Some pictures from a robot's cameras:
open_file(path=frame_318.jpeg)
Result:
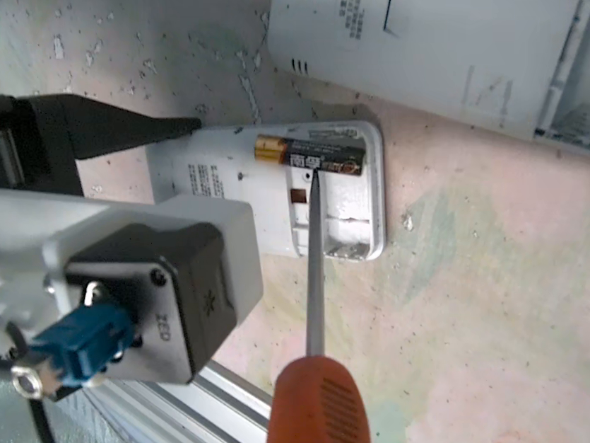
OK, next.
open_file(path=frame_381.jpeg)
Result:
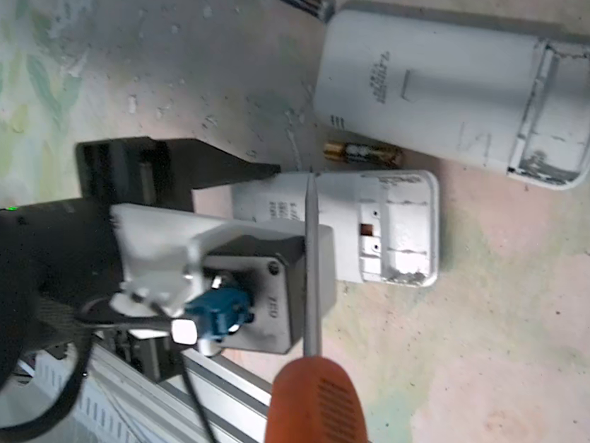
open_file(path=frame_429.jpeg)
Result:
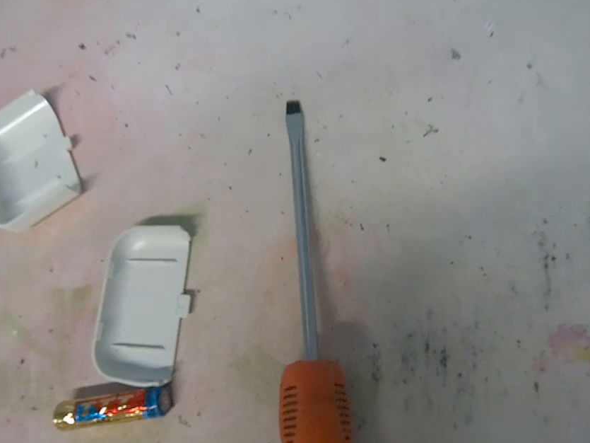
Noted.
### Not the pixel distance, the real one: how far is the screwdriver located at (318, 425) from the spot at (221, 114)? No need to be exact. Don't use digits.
one hundred twenty-six millimetres

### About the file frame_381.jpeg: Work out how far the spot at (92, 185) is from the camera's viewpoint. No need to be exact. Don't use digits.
two hundred twenty-nine millimetres

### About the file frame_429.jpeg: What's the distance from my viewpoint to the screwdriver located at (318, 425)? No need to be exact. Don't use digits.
one hundred forty-three millimetres

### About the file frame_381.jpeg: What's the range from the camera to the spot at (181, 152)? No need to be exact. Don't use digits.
two hundred eleven millimetres

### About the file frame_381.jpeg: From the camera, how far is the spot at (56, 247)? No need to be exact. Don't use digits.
one hundred eighty-six millimetres

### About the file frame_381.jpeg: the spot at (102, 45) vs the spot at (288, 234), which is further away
the spot at (102, 45)

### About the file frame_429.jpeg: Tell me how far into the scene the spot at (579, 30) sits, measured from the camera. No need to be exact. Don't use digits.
one hundred eighty-one millimetres

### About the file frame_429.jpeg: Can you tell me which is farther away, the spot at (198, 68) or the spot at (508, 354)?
the spot at (198, 68)

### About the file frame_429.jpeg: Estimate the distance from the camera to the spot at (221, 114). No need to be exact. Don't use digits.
two hundred eight millimetres

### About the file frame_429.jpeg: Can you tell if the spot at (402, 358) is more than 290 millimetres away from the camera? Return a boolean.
false

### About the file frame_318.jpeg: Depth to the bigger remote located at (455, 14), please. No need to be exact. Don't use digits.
one hundred forty-nine millimetres

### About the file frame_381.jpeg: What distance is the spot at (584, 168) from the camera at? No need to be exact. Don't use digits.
two hundred three millimetres

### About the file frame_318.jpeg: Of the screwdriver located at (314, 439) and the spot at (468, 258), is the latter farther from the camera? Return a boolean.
true

